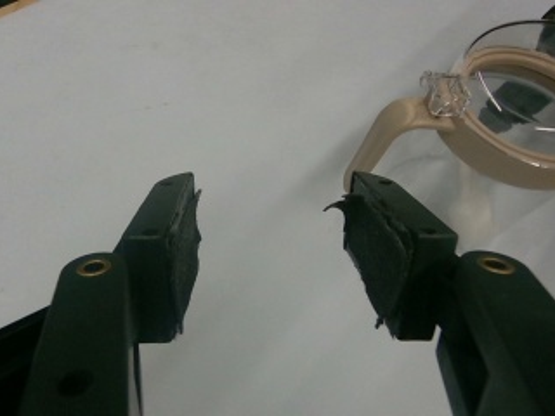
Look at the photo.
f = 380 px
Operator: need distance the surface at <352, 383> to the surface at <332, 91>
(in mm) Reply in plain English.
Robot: The 3D distance between the surface at <352, 383> and the surface at <332, 91> comes to 223 mm.
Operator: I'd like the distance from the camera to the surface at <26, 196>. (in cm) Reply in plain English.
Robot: From where the picture was taken, the surface at <26, 196> is about 23.0 cm away.
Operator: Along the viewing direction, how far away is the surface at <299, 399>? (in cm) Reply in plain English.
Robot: The z-distance from the camera to the surface at <299, 399> is 19.4 cm.
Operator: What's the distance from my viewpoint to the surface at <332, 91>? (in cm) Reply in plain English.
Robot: The distance between the lens and the surface at <332, 91> is 31.8 cm.
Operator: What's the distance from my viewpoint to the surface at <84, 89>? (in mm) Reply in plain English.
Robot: The surface at <84, 89> appears at a camera distance of 283 mm.
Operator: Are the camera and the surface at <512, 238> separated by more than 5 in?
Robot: Yes
